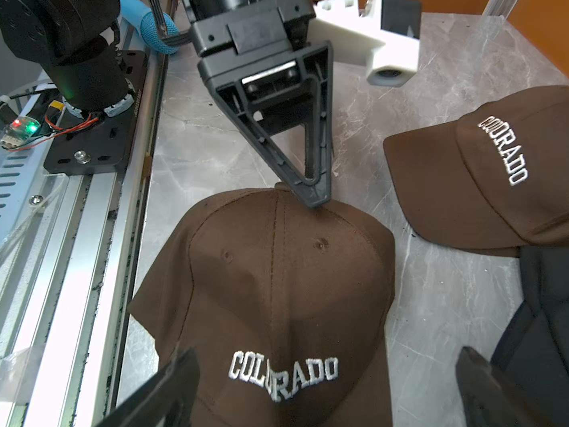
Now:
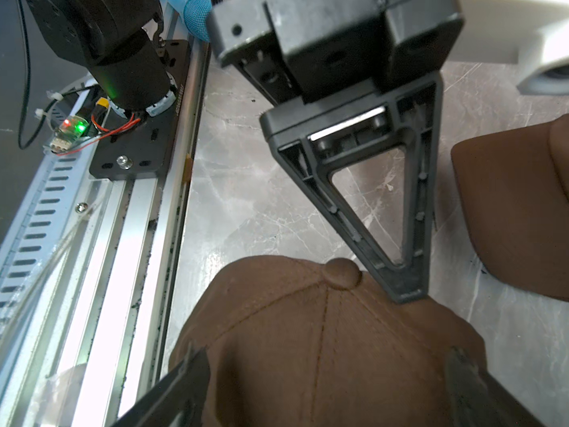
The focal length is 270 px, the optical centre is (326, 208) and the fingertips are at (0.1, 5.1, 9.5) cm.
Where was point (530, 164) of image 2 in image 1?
[442, 148]
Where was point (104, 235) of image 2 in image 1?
[61, 226]
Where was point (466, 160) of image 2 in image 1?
[394, 148]
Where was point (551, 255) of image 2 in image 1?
[462, 216]
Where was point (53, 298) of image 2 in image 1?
[6, 285]
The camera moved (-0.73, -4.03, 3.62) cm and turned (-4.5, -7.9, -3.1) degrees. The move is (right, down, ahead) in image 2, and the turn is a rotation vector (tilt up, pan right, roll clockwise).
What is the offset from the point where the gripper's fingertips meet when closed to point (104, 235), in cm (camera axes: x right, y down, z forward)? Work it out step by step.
In image 1: (61, 226)
Lens distortion: small
Without the rotation = (61, 226) rotated by (4.5, 7.9, 3.1) degrees = (126, 192)
Disparity in y = 192 - 235 = -43 px
Pixels from centre = 192 - 208 = -16 px
Depth = (focal length × move down - pixels from centre × move ahead) / disparity = (270 × (-4.03) - (-16) × 3.62) / (-43) = (-1088.1 - (-57.92)) / (-43) = -1030.18 / (-43) = 24.0 cm
Right of the camera = (x - centre x) × depth / focal length = (104 - 326) × 24.0 / 270 = -19.7 cm
Down from the camera = (y - centre y) × depth / focal length = (235 - 208) × 24.0 / 270 = 2.4 cm
Offset = (right, down, depth) - fingertips = (-19.7, 2.4, 24.0) - (0.1, 5.1, 9.5) = (-19.8, -2.7, 14.5) cm
Is that point where the fingertips would close? no
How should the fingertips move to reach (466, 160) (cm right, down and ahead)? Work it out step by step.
In image 1: (394, 148)
Lens distortion: small
Without the rotation = (394, 148) rotated by (4.5, 7.9, 3.1) degrees = (441, 127)
Disparity in y = 127 - 160 = -33 px
Pixels from centre = 127 - 208 = -81 px
Depth = (focal length × move down - pixels from centre × move ahead) / disparity = (270 × (-4.03) - (-81) × 3.62) / (-33) = (-1088.1 - (-293.22)) / (-33) = -794.88 / (-33) = 24.1 cm
Right of the camera ≈ 12.4 cm
Down from the camera ≈ -4.0 cm
Offset = (right, down, depth) - fingertips = (12.4, -4.0, 24.1) - (0.1, 5.1, 9.5) = (12.3, -9.1, 14.6) cm
Is that point where the fingertips would close? no
